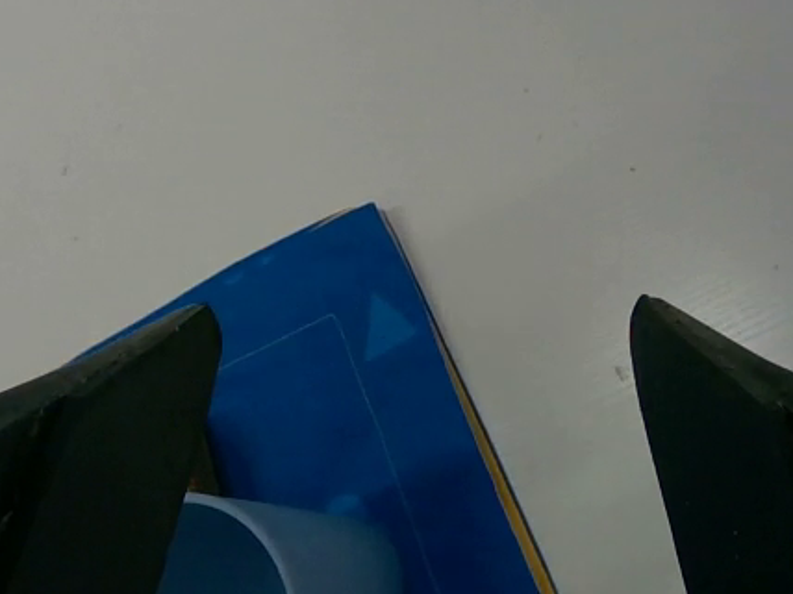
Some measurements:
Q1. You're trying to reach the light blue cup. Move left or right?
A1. Left.

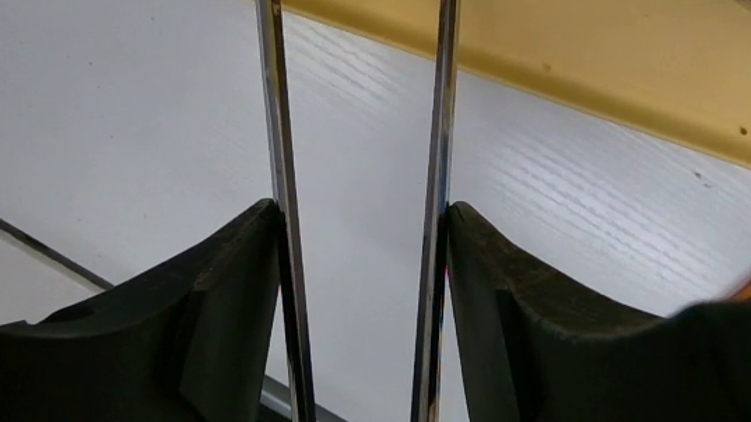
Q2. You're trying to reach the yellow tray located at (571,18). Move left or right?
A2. Right.

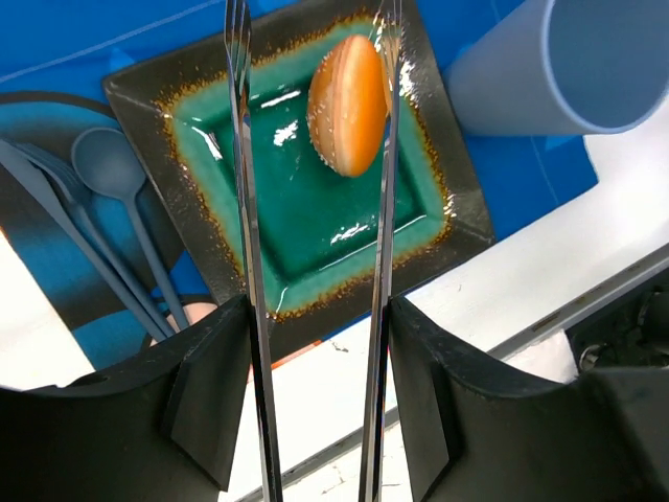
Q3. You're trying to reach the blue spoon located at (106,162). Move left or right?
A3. Left.

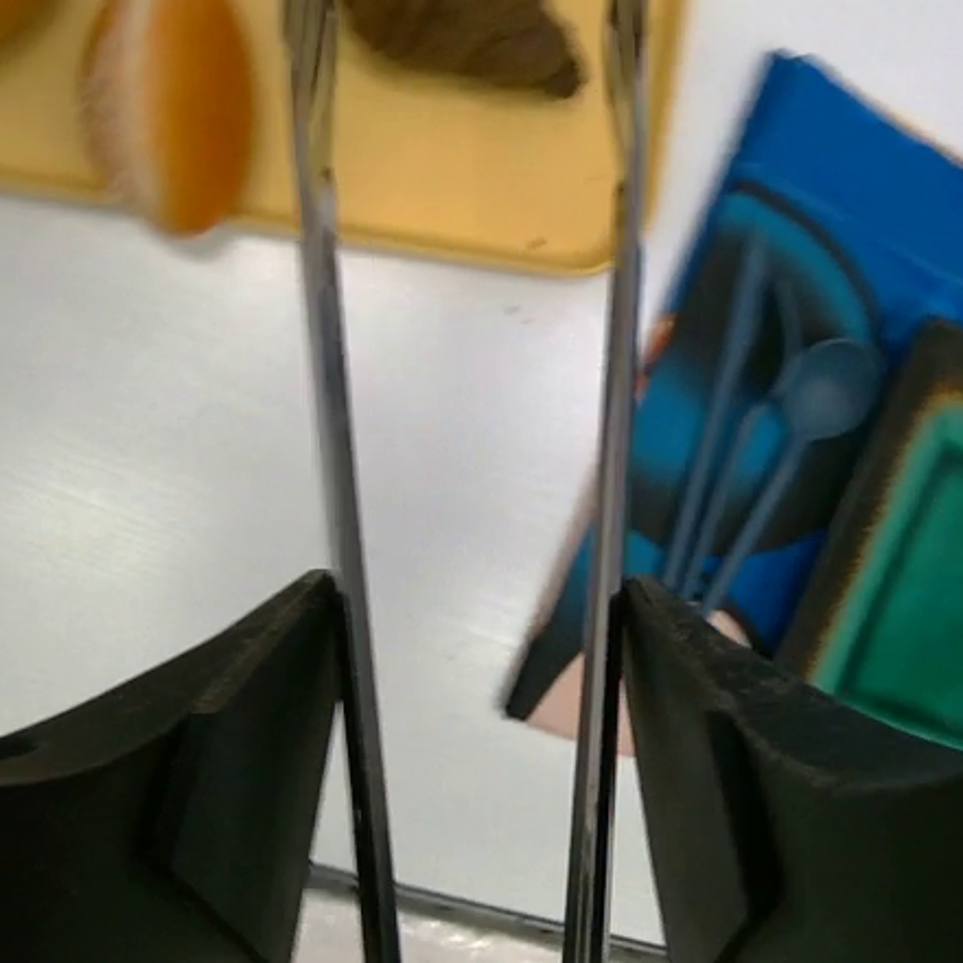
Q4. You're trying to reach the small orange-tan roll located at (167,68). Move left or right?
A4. Left.

